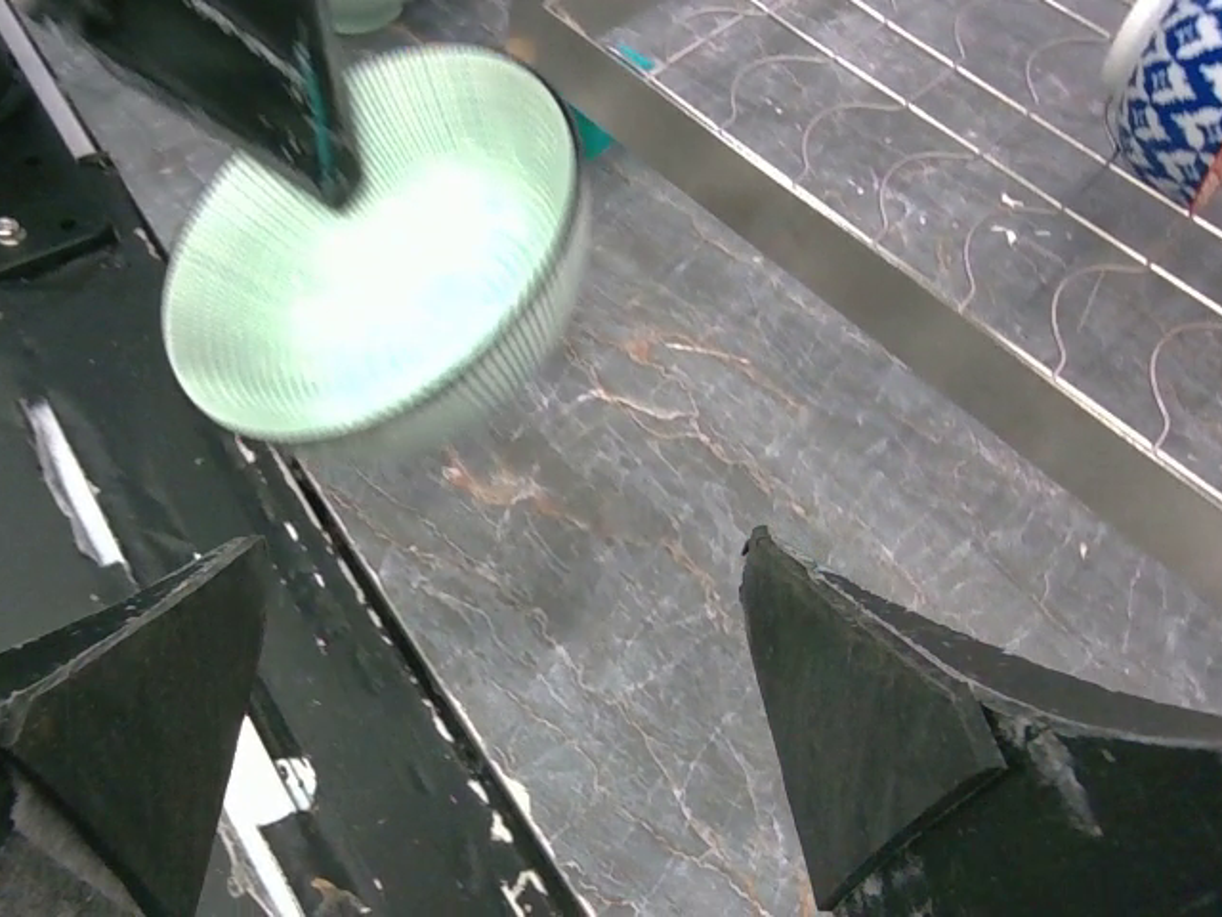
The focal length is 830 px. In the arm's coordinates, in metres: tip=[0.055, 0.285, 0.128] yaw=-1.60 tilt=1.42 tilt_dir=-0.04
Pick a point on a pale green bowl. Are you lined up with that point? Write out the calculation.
Pale green bowl: pixel (367, 319)
Going straight down, the gripper lands at: (478, 714)
Offset right in the picture ≈ -0.036 m
Offset up in the picture ≈ 0.088 m
Picture right, in the arm's axes = (cos(yaw), sin(yaw)) = (cos(-1.60), sin(-1.60)) = (-0.029, -1.000)
Picture up, in the arm's axes = (-sin(yaw), cos(yaw)) = (1.000, -0.029)
Move = offset right · picture right + offset up · picture up = -0.036 · (-0.029, -1.000) + 0.088 · (1.000, -0.029) = (0.089, 0.033) m
Goal = tip + move = (0.055, 0.285) + (0.089, 0.033) = (0.144, 0.318) m
Distance to move = √(0.089² + 0.033²) = 0.095 m
Lined up (within 0.02 m)? 0.095 ≥ 0.02, so no
